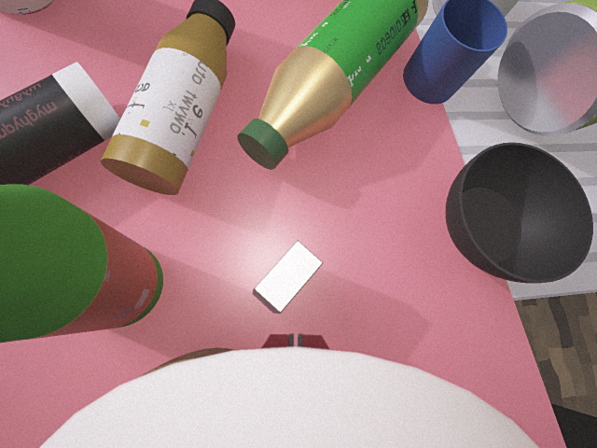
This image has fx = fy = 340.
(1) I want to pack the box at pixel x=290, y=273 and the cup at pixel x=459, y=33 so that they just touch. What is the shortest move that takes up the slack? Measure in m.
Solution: 0.161 metres
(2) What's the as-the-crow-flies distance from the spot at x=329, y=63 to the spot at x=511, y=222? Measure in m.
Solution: 0.170 metres
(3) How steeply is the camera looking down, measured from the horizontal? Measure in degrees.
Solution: 74 degrees
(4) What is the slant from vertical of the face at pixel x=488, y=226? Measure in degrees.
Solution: 90 degrees
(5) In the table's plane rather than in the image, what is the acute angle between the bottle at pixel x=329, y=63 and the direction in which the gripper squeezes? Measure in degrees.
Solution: 54 degrees
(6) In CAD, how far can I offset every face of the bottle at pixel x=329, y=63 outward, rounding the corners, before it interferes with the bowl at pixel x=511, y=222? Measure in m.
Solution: 0.082 metres
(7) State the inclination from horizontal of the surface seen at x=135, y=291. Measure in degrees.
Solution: 90 degrees
